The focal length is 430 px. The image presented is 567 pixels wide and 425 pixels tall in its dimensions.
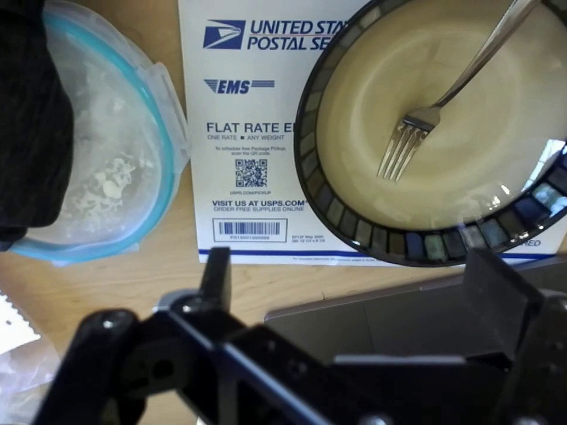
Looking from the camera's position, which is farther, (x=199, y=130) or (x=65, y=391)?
(x=199, y=130)

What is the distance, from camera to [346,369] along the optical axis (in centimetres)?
9.6

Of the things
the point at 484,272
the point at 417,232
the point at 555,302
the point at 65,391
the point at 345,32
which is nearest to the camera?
the point at 65,391

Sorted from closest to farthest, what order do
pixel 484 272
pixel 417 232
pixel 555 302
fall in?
pixel 555 302, pixel 484 272, pixel 417 232

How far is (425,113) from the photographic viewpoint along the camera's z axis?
324mm

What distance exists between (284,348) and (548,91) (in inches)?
12.29

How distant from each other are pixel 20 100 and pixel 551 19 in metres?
0.30

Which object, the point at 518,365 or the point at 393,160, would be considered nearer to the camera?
the point at 518,365

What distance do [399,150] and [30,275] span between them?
1.148 ft

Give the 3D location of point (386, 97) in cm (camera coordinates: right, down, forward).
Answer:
(7.4, -8.4, 31.7)

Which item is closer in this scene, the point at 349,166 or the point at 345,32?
the point at 345,32

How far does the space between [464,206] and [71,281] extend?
0.36 meters

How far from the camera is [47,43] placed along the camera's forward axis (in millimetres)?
213

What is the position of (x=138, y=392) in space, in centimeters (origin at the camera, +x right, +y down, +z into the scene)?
(-3.8, 4.7, 11.1)

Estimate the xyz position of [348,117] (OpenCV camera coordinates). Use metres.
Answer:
(0.048, -0.071, 0.325)

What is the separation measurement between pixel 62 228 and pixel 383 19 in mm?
250

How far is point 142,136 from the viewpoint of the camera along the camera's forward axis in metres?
0.24

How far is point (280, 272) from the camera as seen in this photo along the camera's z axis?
40.9 cm

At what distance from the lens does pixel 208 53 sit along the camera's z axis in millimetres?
299

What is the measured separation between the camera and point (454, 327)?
17.05 inches

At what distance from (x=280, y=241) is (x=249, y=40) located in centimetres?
17.2

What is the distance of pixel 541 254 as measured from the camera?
0.40 metres

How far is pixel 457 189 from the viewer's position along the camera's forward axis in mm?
359
